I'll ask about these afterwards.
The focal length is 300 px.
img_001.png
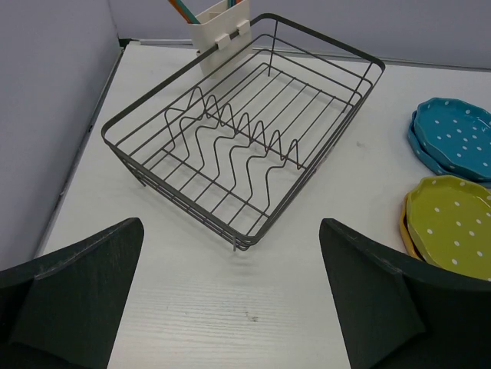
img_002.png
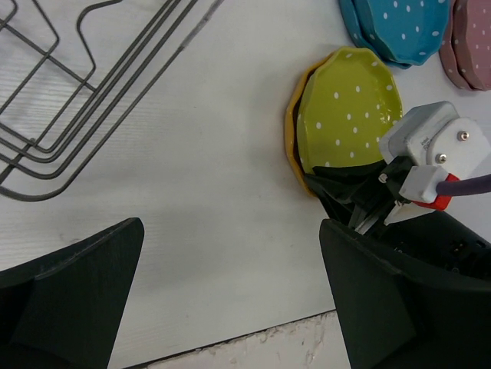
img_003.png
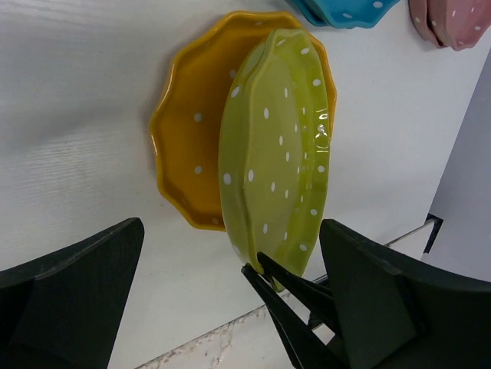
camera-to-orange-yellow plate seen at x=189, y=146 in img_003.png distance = 24.7 cm
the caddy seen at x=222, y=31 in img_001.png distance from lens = 49.2 cm
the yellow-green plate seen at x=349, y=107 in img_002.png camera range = 36.6 cm
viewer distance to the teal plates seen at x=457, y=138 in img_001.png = 52.2 cm
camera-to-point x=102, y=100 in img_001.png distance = 60.1 cm
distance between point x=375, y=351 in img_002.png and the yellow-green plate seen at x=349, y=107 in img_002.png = 32.6 cm
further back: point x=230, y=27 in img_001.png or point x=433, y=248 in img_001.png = Point x=230, y=27 in img_001.png
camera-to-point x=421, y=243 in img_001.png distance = 39.8 cm
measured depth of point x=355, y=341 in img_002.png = 10.6 cm
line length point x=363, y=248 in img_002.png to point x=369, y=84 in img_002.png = 34.0 cm
